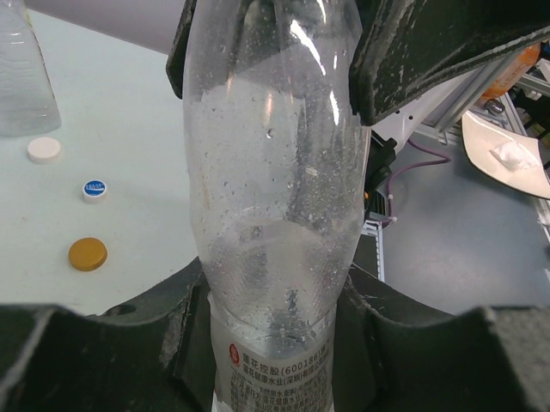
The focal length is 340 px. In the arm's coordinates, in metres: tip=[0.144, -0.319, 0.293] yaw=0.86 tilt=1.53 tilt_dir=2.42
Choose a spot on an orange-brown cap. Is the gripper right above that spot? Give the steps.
Orange-brown cap: at (88, 254)
Spot straight below the gripper: (273, 248)
Error right in the image ≈ -0.158 m
Error up in the image ≈ 0.119 m
Image right, in the arm's axes = (cos(yaw), sin(yaw)) = (cos(0.86), sin(0.86)) = (0.652, 0.758)
Image up, in the arm's axes = (-sin(yaw), cos(yaw)) = (-0.758, 0.652)
Move = error right × image right + error up × image up = -0.158 × (0.652, 0.758) + 0.119 × (-0.758, 0.652) = (-0.193, -0.042) m
New position = tip + move = (0.144, -0.319) + (-0.193, -0.042) = (-0.049, -0.361) m
Length of the move = √((-0.193)² + (-0.042)²) = 0.198 m
Lined up (within 0.02 m)? 0.198 ≥ 0.02, so no
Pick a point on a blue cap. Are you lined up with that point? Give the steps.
Blue cap: at (95, 190)
Spot straight below the gripper: (273, 248)
Error right in the image ≈ -0.175 m
Error up in the image ≈ 0.208 m
Image right, in the arm's axes = (cos(yaw), sin(yaw)) = (cos(0.86), sin(0.86)) = (0.652, 0.758)
Image up, in the arm's axes = (-sin(yaw), cos(yaw)) = (-0.758, 0.652)
Move = error right × image right + error up × image up = -0.175 × (0.652, 0.758) + 0.208 × (-0.758, 0.652) = (-0.272, 0.003) m
New position = tip + move = (0.144, -0.319) + (-0.272, 0.003) = (-0.128, -0.316) m
Length of the move = √((-0.272)² + 0.003²) = 0.272 m
Lined up (within 0.02 m)? 0.272 ≥ 0.02, so no
